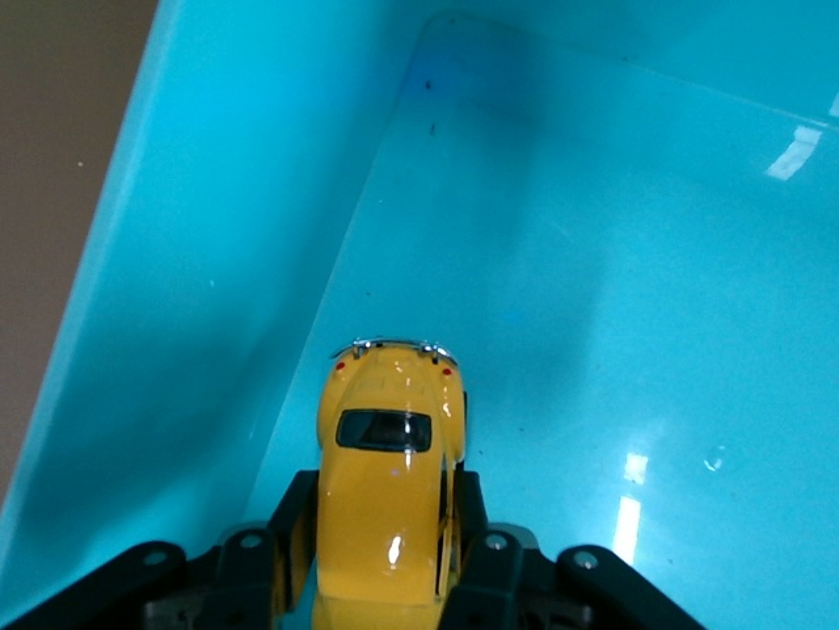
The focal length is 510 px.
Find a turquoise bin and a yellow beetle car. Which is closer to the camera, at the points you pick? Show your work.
Turquoise bin: at (581, 193), depth ~ 17.8 cm
Yellow beetle car: at (391, 414), depth ~ 14.4 cm
Compare the depths: 14.4 < 17.8
Closer: yellow beetle car
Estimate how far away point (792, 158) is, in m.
0.165
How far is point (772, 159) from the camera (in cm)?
16.6
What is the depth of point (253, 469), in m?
0.196
